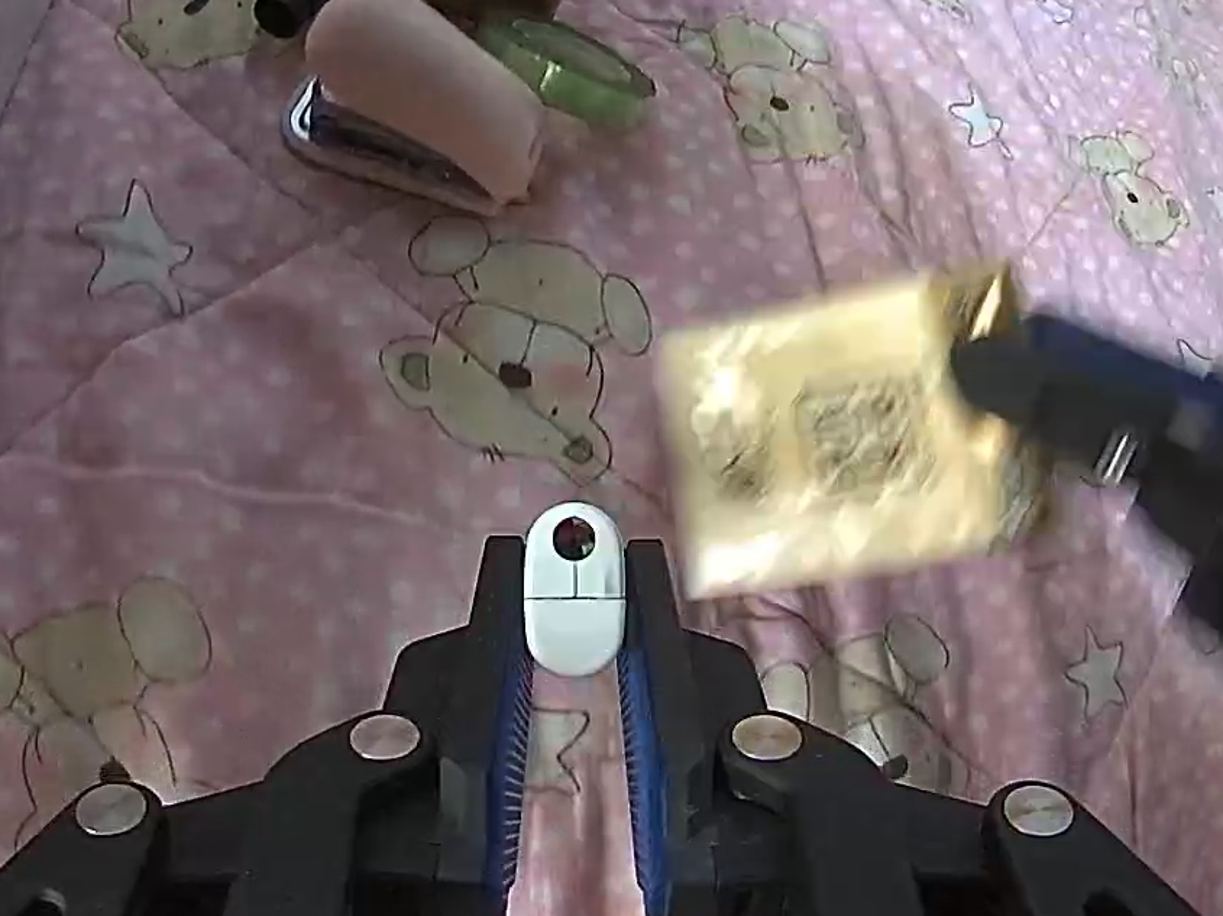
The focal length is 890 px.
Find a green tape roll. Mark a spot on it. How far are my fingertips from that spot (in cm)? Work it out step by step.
Where the fingertips would meet: pixel (568, 565), depth ≈ 13.1 cm
Green tape roll: pixel (573, 74), depth ≈ 20.4 cm
Ahead = object depth - fingertip depth = 20.4 - 13.1 = 7.3 cm
Right of the fingertips ≈ 0.1 cm
Down from the fingertips ≈ -9.6 cm
Distance = sqrt(ahead^2 + right^2 + down^2) = sqrt(7.3^2 + 0.1^2 + (-9.6)^2) = 12.1 cm
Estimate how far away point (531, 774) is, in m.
0.157
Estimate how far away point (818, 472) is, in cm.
16.5
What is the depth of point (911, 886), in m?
0.059
